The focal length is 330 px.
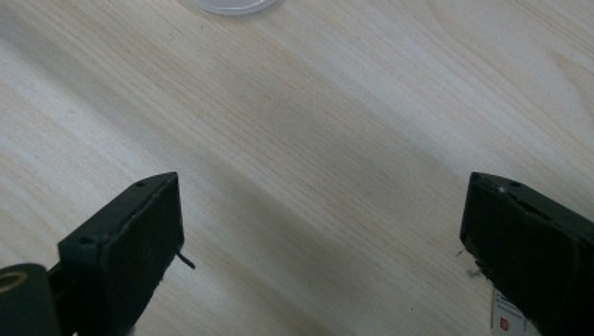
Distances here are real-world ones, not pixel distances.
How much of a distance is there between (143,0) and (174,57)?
2.8cm

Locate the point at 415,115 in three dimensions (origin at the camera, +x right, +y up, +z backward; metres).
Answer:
(0.049, 0.022, -0.140)

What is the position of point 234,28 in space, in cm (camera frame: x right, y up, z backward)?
(-2.7, 5.9, -14.0)

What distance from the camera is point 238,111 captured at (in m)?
0.14

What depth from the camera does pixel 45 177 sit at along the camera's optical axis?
0.13 metres

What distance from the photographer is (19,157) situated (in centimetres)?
13.1

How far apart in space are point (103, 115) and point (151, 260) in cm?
8.5

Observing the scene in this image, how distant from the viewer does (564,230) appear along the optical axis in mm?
64

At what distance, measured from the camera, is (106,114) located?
5.29 inches

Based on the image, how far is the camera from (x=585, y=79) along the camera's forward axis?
145 millimetres

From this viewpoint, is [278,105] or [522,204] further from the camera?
[278,105]

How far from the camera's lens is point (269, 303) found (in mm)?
131

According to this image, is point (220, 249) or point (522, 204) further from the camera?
point (220, 249)

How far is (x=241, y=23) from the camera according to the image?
0.460 ft

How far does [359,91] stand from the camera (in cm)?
14.0

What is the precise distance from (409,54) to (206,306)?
0.435 ft

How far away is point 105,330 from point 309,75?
0.11m

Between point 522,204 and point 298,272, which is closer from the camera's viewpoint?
point 522,204

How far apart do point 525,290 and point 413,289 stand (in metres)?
0.07

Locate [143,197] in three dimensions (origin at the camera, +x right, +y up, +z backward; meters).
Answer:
(-0.036, -0.007, -0.077)

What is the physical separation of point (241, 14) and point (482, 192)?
11.5 centimetres
